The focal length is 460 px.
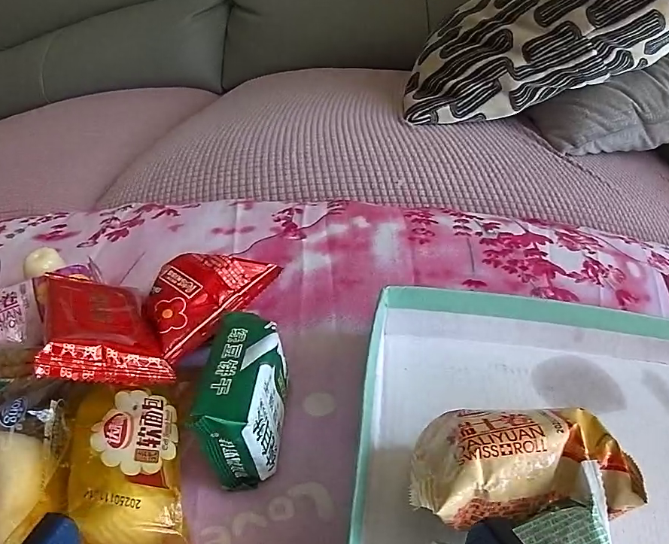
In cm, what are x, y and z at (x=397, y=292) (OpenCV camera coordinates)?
(3.1, 1.0, 23.0)

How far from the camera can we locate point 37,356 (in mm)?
155

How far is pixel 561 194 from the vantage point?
0.397 m

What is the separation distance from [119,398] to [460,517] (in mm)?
134

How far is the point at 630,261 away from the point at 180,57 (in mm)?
881

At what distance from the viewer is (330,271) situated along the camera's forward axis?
0.958ft

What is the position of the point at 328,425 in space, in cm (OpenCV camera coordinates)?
(-0.2, 6.8, 20.0)

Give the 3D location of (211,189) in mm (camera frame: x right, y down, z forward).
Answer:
(-113, -81, 425)

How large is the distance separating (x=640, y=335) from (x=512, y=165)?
0.243 metres

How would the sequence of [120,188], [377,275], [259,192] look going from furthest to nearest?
[120,188], [259,192], [377,275]

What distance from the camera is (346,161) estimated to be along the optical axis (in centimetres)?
43.3

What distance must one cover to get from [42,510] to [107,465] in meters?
0.036

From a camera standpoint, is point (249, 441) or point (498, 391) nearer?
point (249, 441)

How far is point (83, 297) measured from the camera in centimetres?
21.8

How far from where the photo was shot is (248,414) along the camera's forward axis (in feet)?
0.516

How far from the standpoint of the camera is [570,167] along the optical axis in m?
0.433

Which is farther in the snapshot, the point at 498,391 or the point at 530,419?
the point at 498,391

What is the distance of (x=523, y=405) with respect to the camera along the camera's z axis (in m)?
0.207

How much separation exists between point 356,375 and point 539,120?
41.8 centimetres

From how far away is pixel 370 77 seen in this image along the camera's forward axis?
2.397 feet

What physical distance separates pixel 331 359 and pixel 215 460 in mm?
88

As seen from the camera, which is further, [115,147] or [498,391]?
[115,147]

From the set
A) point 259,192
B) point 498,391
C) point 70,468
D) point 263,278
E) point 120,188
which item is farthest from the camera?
point 120,188
